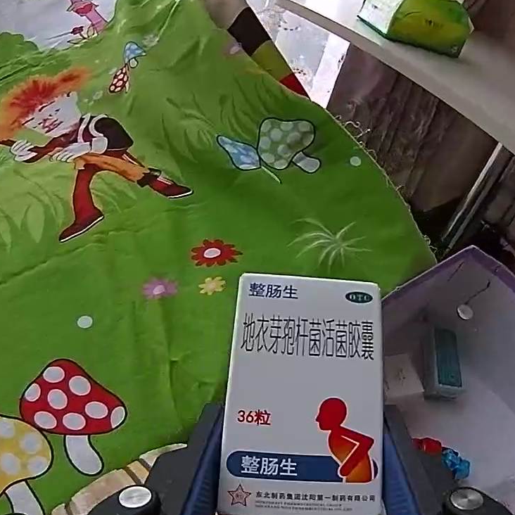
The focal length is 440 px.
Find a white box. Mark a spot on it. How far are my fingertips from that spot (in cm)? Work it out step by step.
Where the fingertips would meet: at (298, 415), depth ≈ 13.1 cm
White box: at (304, 407), depth ≈ 10.5 cm
Forward = object depth − fingertip depth = 10.5 − 13.1 = -2.6 cm
Right of the fingertips ≈ 0.2 cm
Down from the fingertips ≈ -0.9 cm
Distance = √(forward² + right² + down²) = √((-2.6)² + 0.2² + (-0.9)²) = 2.8 cm
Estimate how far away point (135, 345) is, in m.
0.25
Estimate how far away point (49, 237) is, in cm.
28.3
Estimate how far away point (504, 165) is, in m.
0.72
